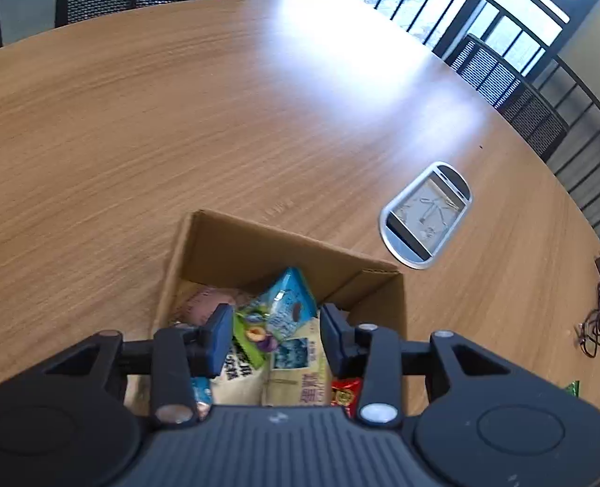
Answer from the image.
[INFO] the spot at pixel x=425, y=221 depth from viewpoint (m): 0.436
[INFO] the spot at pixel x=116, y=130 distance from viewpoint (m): 0.326
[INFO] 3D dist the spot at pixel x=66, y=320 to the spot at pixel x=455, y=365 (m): 0.263
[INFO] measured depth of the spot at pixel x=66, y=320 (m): 0.222
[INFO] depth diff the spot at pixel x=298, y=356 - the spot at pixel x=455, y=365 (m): 0.151
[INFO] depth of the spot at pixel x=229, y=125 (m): 0.389
